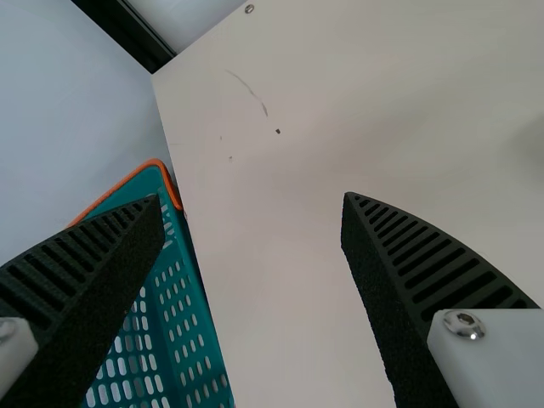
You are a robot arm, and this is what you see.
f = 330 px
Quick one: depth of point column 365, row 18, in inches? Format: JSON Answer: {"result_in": 13.4}
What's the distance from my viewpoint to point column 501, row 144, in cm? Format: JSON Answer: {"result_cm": 24.2}
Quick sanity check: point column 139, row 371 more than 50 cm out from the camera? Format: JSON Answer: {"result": false}
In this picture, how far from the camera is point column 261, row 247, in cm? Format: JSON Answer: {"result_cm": 29.9}
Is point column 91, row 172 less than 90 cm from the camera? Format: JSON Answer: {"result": true}
